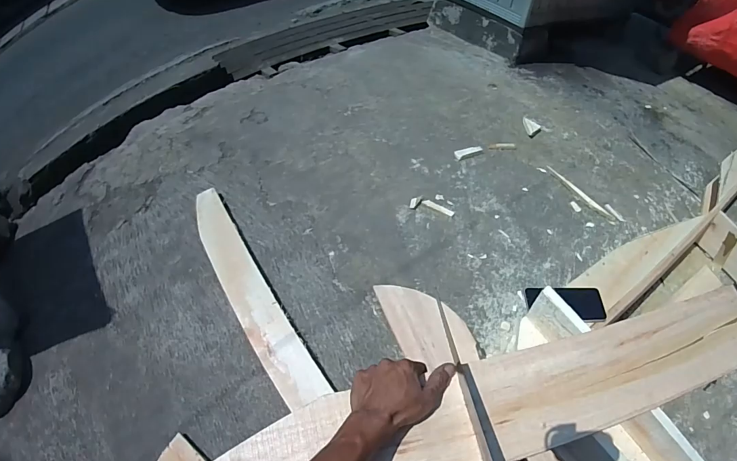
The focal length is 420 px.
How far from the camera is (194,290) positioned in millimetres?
996

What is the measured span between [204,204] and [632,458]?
1.189m

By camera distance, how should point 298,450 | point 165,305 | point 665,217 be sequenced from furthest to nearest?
point 665,217, point 165,305, point 298,450

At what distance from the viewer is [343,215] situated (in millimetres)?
1129

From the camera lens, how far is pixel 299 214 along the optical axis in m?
1.141

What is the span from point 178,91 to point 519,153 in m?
1.583

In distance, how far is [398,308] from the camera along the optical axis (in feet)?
2.956

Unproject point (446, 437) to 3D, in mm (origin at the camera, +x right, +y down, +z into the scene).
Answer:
(91, 258, 468)

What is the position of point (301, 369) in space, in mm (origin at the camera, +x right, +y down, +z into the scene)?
(-148, 280, 828)

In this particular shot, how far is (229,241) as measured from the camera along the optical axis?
105.3 cm

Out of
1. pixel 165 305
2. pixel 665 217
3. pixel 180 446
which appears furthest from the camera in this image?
pixel 665 217

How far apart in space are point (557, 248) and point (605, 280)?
0.892ft

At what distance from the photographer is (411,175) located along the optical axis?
47.84 inches

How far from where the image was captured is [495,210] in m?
1.122

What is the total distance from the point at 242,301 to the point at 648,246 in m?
0.973

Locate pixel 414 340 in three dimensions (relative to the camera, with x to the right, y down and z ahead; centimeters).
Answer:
(9.4, 22.8, 84.2)

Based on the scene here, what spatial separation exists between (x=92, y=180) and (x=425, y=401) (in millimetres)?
1517

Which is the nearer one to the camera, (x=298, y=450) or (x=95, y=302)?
(x=298, y=450)

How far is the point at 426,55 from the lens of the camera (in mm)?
1799

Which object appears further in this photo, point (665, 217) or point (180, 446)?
point (665, 217)

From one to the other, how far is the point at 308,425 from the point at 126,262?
0.864m

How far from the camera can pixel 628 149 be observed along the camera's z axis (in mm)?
1332
